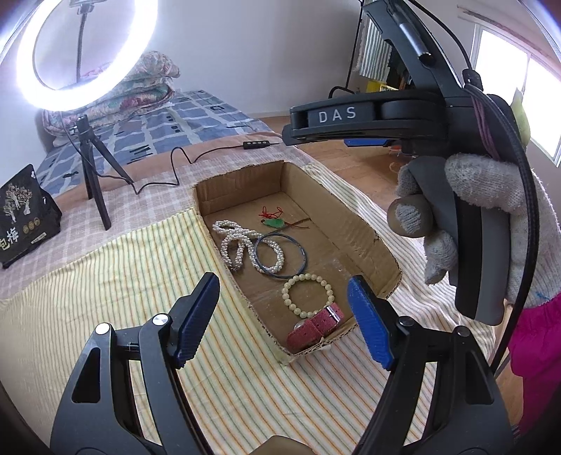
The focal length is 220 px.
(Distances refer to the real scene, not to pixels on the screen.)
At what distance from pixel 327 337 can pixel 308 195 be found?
219 millimetres

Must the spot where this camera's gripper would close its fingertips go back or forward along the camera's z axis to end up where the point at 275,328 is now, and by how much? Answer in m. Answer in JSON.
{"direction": "forward", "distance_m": 0.084}

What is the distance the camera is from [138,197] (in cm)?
34.9

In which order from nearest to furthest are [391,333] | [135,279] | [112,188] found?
[391,333]
[135,279]
[112,188]

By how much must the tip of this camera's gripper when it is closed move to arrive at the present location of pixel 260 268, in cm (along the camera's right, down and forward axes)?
(-2.5, 2.4, 13.0)

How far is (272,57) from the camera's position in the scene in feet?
4.496

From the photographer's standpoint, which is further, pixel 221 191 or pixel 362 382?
pixel 221 191

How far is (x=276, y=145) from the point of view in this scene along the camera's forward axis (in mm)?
540

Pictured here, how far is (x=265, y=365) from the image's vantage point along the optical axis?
0.187m

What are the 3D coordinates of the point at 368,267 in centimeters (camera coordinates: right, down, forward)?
(11.7, 6.3, 26.9)

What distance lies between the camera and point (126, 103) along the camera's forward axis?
71.5 cm

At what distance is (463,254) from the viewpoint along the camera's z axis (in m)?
0.093

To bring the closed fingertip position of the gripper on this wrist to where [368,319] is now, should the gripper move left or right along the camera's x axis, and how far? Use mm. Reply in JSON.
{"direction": "right", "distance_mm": 39}

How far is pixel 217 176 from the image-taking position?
0.998 feet

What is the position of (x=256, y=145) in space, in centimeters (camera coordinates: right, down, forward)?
(-6.3, -19.4, 52.9)

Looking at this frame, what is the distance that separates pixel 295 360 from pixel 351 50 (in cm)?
245.5

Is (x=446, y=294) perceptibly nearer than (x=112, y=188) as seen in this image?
Yes

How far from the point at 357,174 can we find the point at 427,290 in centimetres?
99.9

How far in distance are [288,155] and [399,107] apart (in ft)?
1.476

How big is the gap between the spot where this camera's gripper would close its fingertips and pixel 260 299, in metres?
0.124

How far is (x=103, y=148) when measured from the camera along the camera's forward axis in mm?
284

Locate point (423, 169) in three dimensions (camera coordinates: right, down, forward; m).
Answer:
(0.087, -0.032, 0.109)

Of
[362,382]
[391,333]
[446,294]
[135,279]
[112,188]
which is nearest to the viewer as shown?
[391,333]

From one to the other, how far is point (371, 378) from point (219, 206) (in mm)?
319

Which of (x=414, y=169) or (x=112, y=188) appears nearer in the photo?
(x=414, y=169)

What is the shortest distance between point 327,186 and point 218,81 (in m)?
1.435

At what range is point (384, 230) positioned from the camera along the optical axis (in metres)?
0.353
